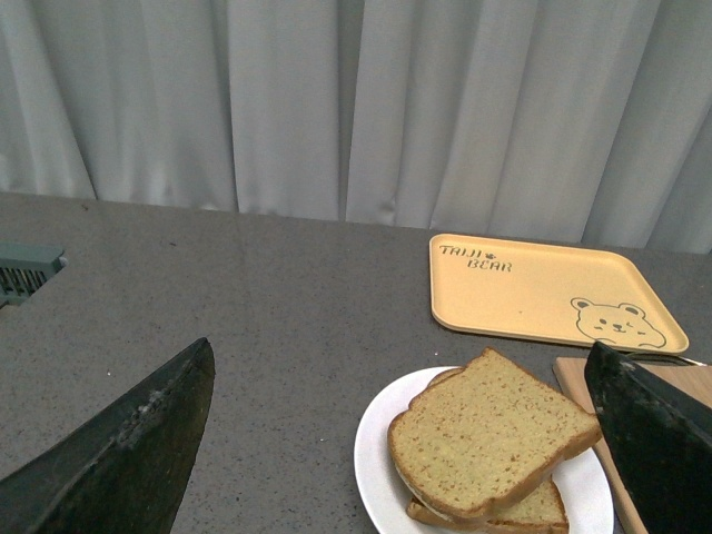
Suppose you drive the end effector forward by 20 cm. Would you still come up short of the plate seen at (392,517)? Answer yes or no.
no

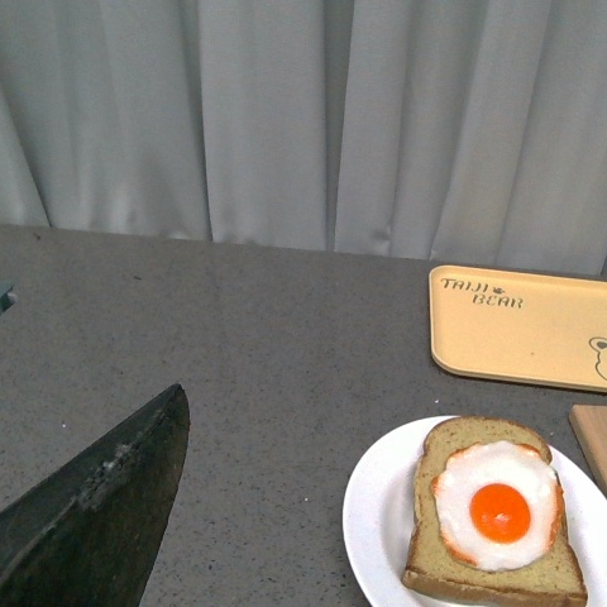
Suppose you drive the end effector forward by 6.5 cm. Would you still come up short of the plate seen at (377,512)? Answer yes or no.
yes

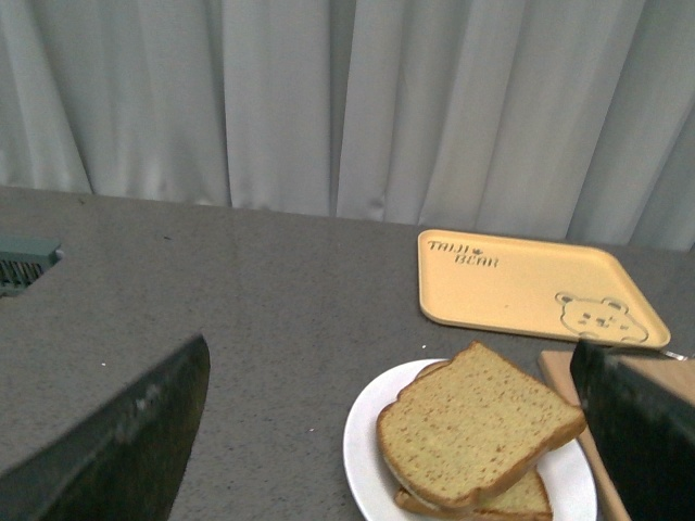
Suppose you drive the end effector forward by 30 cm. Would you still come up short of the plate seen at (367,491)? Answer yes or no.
no

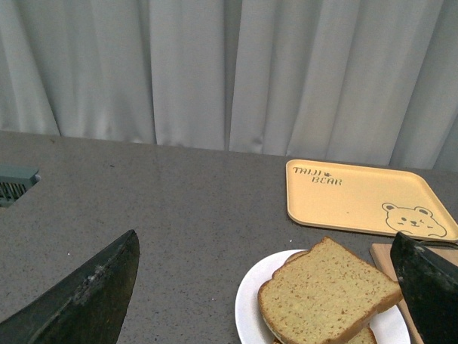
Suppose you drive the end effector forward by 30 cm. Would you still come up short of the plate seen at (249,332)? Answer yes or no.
no

